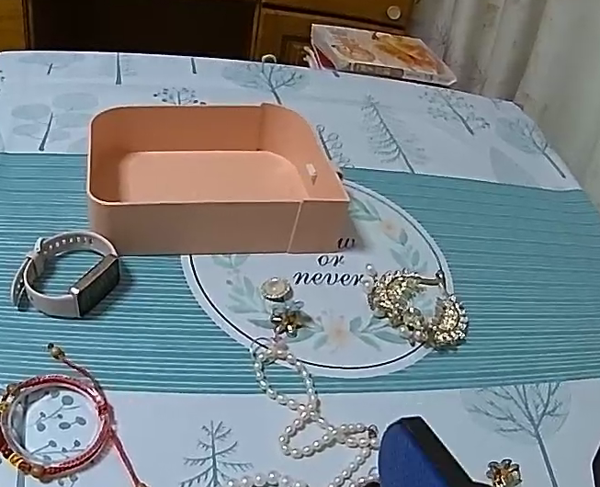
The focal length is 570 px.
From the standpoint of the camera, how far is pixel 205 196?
43.6 centimetres

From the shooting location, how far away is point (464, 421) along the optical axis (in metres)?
0.336

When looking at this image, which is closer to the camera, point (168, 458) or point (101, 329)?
point (168, 458)

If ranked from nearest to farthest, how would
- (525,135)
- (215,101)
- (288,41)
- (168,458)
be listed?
(168,458) → (215,101) → (525,135) → (288,41)

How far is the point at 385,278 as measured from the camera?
40.3 centimetres

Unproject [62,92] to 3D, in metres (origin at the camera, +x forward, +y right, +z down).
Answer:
(0.520, -0.232, -0.156)

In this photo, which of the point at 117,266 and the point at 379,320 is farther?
the point at 379,320

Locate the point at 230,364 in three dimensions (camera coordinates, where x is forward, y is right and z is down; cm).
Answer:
(32.8, -4.0, 7.1)

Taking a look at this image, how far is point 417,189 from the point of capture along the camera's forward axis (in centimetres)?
51.0

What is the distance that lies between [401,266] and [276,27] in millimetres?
892

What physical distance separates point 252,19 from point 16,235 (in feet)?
3.398

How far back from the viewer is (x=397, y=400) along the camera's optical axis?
13.25 inches

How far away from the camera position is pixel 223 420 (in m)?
0.299

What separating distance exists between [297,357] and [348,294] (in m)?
0.070

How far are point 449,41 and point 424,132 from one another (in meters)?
0.625

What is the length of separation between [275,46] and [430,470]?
1.201m

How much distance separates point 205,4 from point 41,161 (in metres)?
0.972

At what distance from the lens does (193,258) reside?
38.6cm

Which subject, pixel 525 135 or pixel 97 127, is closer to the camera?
pixel 97 127

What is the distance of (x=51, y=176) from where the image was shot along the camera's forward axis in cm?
41.9

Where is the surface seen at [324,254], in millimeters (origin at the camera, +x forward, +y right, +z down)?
(418, 19, 8)

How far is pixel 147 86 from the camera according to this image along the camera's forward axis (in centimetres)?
55.3

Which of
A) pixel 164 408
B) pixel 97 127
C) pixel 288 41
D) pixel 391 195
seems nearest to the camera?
pixel 164 408
